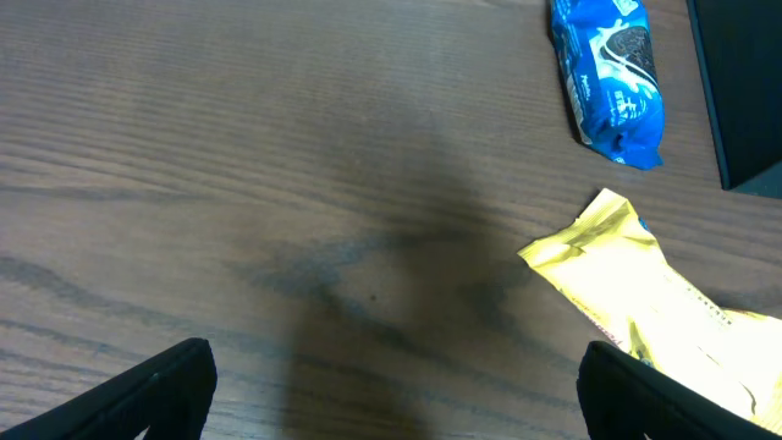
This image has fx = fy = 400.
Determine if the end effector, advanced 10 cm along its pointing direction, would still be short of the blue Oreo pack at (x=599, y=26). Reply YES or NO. YES
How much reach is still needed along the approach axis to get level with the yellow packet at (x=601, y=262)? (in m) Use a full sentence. Only counting the approach direction, the yellow packet at (x=601, y=262) is forward of the fingertip plane by 0.087 m.
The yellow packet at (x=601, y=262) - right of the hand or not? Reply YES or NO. YES
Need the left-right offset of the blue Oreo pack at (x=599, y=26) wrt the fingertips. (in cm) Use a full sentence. The lateral shift required before the jaws line up with the blue Oreo pack at (x=599, y=26) is 12.4 cm to the right.
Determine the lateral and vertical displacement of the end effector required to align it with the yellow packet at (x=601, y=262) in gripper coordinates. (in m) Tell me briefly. You'd move 0.098 m to the right and 0.026 m down.
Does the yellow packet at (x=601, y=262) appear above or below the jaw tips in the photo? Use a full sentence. The yellow packet at (x=601, y=262) appears above the jaw tips in the photo.
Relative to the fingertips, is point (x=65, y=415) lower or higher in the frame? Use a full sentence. Point (x=65, y=415) is lower in the frame.
